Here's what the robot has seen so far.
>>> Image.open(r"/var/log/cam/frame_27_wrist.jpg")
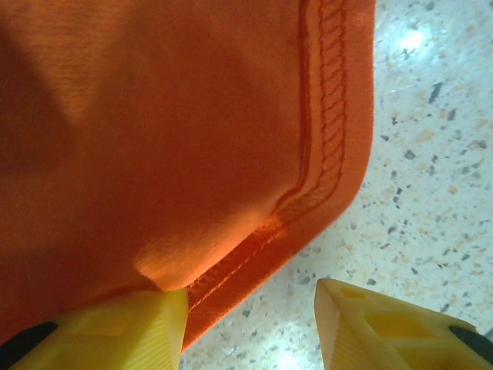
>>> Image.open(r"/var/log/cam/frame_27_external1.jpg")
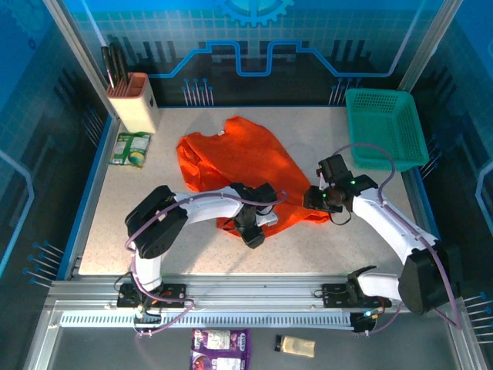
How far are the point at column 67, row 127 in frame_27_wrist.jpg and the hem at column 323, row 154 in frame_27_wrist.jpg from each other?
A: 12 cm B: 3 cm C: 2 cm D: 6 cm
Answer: D
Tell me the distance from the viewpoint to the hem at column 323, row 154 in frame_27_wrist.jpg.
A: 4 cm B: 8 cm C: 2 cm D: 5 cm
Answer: B
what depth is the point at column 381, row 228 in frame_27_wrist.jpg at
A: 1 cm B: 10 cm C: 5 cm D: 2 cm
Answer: B
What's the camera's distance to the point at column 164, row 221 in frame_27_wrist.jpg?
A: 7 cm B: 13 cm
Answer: A
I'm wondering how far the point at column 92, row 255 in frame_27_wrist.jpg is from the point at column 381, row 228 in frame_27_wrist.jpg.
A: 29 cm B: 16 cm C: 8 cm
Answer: C
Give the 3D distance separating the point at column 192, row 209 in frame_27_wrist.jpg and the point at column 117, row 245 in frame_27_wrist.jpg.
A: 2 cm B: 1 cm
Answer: A
